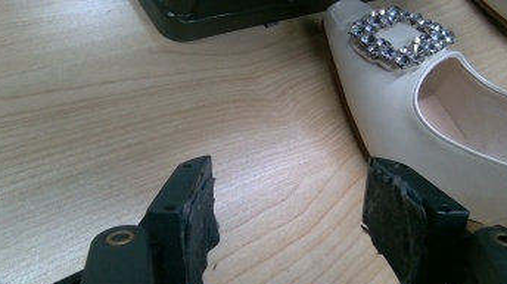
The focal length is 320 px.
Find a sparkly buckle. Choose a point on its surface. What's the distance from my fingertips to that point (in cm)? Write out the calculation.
Where the fingertips would meet: pixel (286, 182), depth ≈ 11.2 cm
Sparkly buckle: pixel (404, 58), depth ≈ 15.9 cm
Ahead = object depth - fingertip depth = 15.9 - 11.2 = 4.7 cm
Right of the fingertips ≈ 6.4 cm
Down from the fingertips ≈ -6.1 cm
Straight-line distance = √(ahead² + right² + down²) = √(4.7² + 6.4² + (-6.1)²) = 10.0 cm
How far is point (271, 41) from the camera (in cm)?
19.4
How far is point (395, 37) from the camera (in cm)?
16.8
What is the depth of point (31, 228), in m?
0.11
